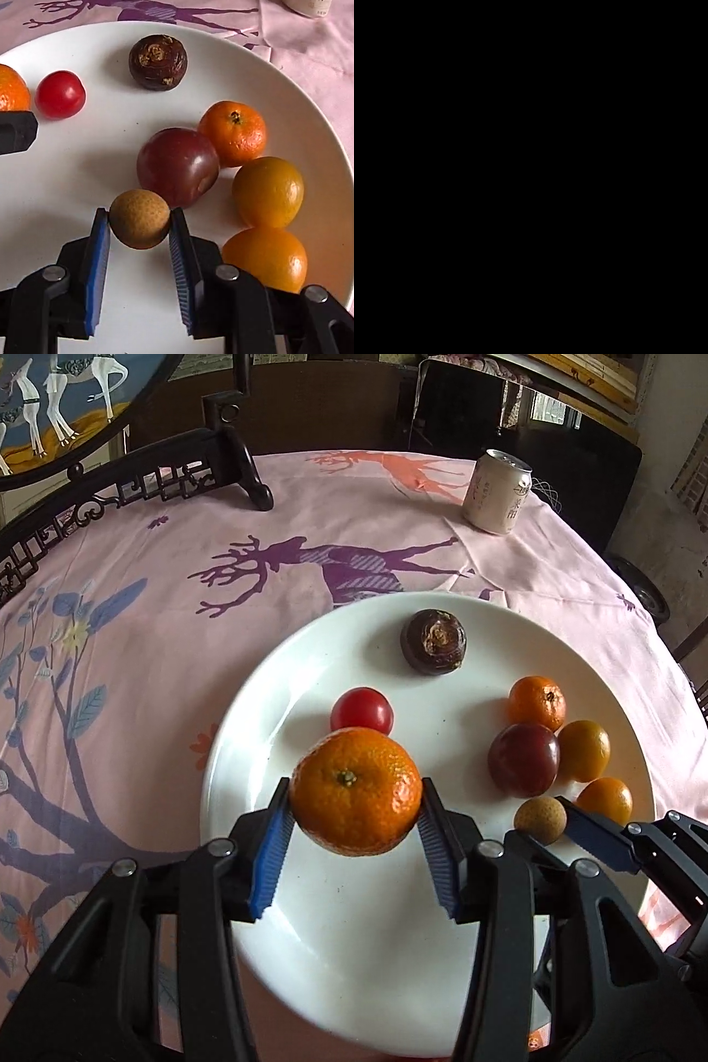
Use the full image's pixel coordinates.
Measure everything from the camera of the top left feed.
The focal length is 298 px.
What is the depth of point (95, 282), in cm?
7.6
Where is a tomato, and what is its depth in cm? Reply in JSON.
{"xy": [60, 94], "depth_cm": 17.4}
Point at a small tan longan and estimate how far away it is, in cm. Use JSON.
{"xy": [140, 219], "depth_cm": 10.9}
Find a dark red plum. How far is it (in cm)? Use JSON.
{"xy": [177, 166], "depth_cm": 13.1}
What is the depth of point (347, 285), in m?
0.096
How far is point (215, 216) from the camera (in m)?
0.149
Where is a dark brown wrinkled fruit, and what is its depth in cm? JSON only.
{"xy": [158, 62], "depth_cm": 19.0}
